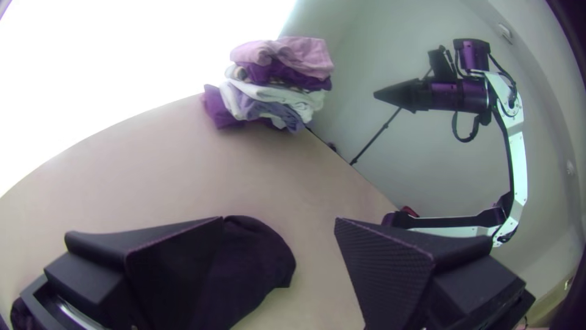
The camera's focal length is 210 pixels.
How far apart, point to point, are the spot at pixel column 428, row 166 and the dark cloth at column 260, row 263? A rough figure will do. roughly 1.66m
Depth to the spot at pixel column 277, row 95, please. A rough figure will do. roughly 0.50m
Is the spot at pixel column 287, row 58 or the dark cloth at column 260, row 263 the nearer one? the dark cloth at column 260, row 263
Depth to the spot at pixel column 285, row 206, please. A rough figure will do. roughly 0.47m
Could you work out the distance between the spot at pixel column 277, row 95 and the spot at pixel column 232, row 305? A rough figure will do. roughly 0.46m
